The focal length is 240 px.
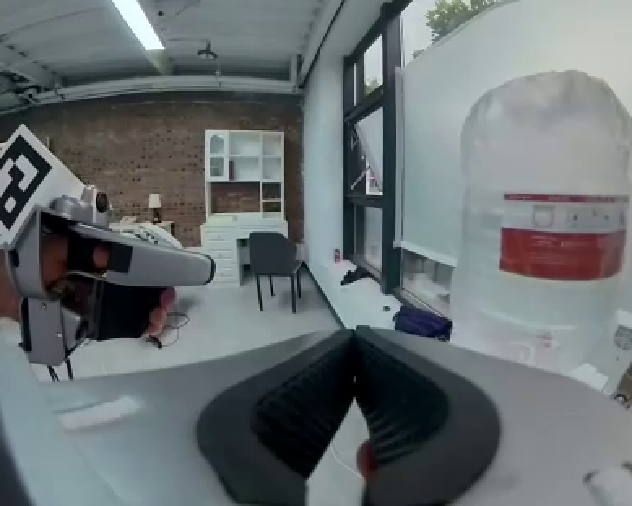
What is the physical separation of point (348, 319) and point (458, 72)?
1.75 m

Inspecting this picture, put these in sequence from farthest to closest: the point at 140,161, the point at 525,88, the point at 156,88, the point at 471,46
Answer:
the point at 140,161 → the point at 156,88 → the point at 471,46 → the point at 525,88

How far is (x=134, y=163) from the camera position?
9.210 ft

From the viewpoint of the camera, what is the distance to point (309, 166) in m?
2.89

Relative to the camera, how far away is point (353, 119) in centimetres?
207.6

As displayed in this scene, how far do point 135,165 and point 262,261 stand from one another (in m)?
2.38

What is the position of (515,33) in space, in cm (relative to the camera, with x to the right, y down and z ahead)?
(75.3, -82.2, 50.9)

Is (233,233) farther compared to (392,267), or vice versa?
(233,233)

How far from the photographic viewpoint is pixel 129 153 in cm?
275.1

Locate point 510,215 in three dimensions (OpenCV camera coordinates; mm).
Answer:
(226, -36, 229)

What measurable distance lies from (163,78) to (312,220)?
2.52 metres

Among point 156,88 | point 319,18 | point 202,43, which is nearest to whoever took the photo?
point 319,18

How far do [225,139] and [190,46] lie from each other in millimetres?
1184

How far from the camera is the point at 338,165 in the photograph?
93.38 inches

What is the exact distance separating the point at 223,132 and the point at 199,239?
1.46 meters

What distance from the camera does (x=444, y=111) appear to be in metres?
1.02

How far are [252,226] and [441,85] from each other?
239.0cm

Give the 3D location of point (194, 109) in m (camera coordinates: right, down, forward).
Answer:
(-1.678, -1.801, 2.782)

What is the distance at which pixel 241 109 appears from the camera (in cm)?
292.1

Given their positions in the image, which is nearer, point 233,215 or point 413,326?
point 413,326

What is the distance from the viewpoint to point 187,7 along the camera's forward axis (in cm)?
144.1

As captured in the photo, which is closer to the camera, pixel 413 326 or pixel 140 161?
pixel 413 326

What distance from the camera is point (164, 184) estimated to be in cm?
298.7
